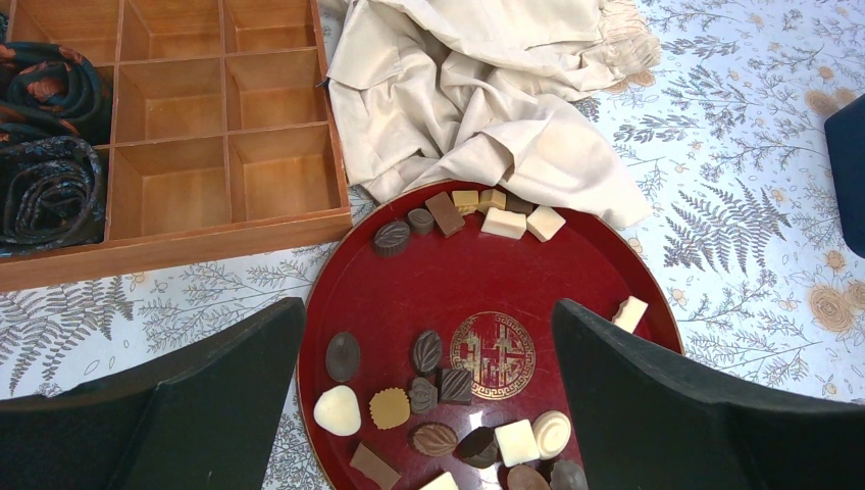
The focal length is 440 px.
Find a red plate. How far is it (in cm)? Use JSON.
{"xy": [485, 283], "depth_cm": 37.4}
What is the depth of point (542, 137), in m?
0.397
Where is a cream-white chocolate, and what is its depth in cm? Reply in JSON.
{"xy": [503, 224], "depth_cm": 38.1}
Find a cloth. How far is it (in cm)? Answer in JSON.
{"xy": [52, 170], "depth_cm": 32.4}
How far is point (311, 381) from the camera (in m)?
0.319
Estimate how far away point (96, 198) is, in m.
0.308
